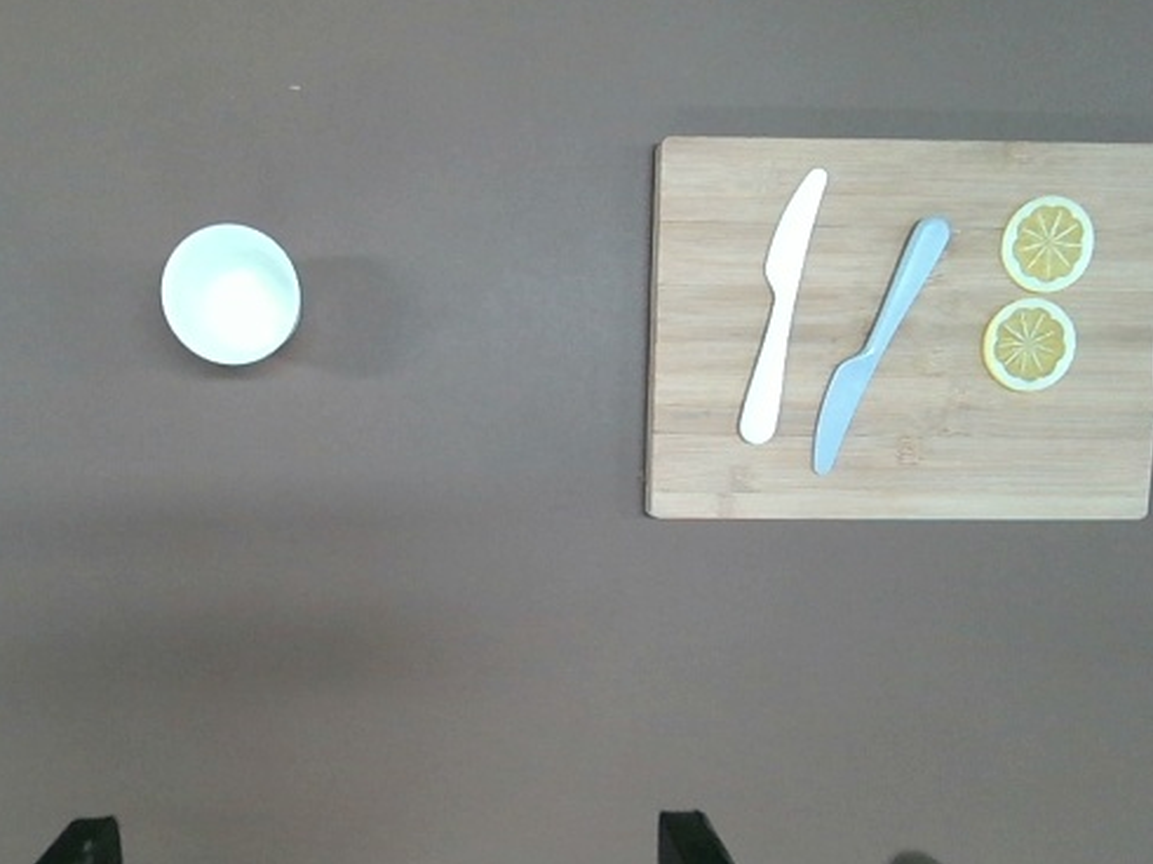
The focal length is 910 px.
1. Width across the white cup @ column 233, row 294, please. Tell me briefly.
78mm or so.
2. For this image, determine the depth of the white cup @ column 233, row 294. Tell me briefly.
It's roughly 569mm from the lens.
